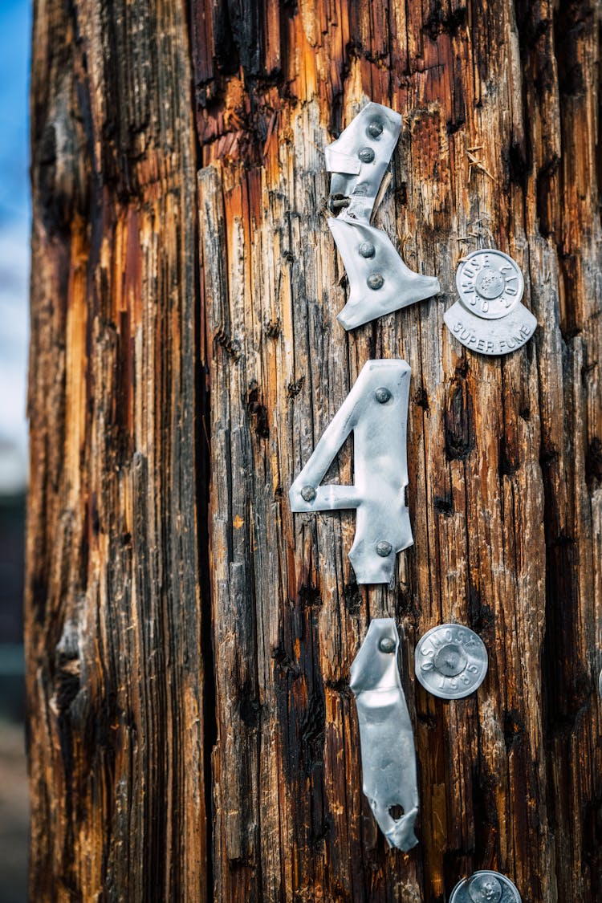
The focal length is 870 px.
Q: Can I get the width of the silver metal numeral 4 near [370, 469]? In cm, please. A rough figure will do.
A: It's about 4 cm across.
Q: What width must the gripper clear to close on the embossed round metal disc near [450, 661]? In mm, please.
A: I'd estimate 25 mm.
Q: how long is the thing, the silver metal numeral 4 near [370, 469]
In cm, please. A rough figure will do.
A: close to 8 cm
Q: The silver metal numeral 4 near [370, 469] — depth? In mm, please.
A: That's 301 mm.
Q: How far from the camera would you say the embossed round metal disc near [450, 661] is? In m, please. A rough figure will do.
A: Looks like 0.30 m.
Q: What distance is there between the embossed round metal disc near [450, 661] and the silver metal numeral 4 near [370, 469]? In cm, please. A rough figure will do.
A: Estimated: 7 cm.
